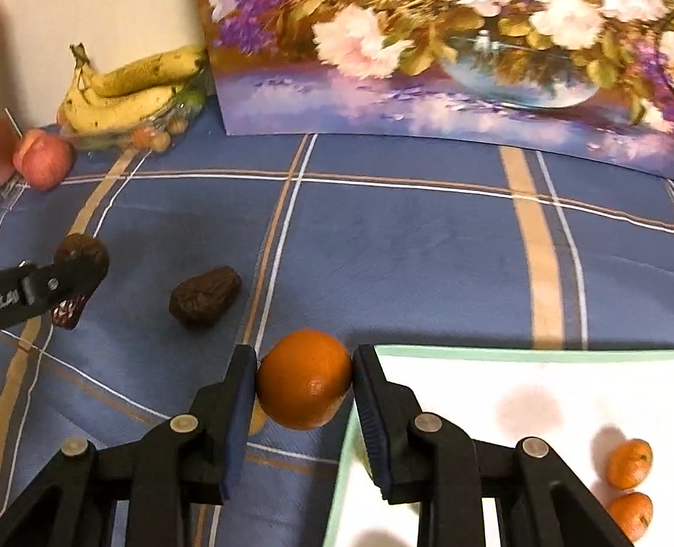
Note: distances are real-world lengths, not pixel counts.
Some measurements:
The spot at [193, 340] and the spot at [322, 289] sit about 4 inches from each other.
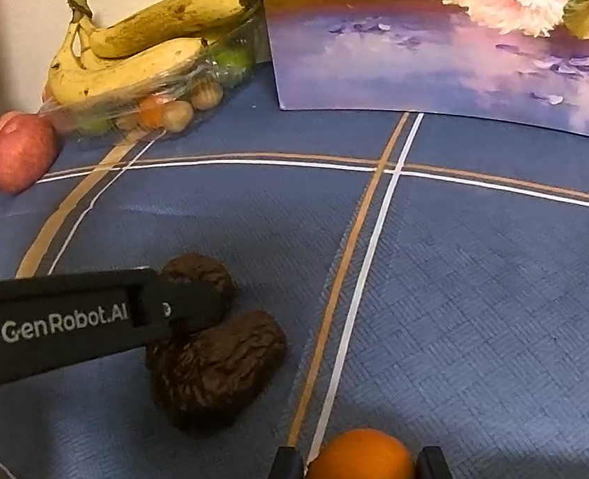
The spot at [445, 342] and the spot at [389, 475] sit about 3 inches from each other.
